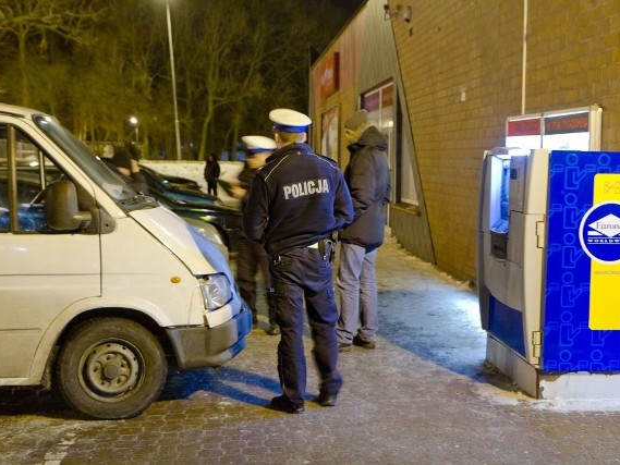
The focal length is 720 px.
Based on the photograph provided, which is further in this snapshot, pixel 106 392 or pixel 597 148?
pixel 597 148

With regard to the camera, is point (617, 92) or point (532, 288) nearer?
point (532, 288)

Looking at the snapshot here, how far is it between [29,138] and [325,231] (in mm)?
1958

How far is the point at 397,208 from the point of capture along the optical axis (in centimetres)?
1263

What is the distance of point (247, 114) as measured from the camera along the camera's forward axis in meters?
37.5

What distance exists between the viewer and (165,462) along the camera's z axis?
3.99 meters

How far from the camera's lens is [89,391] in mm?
4551

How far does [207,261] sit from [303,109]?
3250 cm

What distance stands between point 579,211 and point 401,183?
28.2 ft

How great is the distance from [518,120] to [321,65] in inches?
662

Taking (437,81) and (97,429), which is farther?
(437,81)

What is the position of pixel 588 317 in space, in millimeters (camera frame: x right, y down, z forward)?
(1828, 557, 4696)

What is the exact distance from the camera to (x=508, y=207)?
5093mm

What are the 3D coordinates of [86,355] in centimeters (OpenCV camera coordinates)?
(-141, 78, 451)

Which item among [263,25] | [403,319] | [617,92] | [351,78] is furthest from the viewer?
[263,25]

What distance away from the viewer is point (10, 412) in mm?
4820

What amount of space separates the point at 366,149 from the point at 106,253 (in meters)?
2.43

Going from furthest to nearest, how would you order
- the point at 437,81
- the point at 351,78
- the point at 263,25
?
the point at 263,25 → the point at 351,78 → the point at 437,81

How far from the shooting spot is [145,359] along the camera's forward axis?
454 cm

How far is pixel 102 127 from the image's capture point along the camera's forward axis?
3416cm

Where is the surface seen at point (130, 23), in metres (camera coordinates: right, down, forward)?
(-8.44, -9.82, 33.57)

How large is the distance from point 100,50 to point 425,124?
2561 centimetres

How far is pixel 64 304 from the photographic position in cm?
440
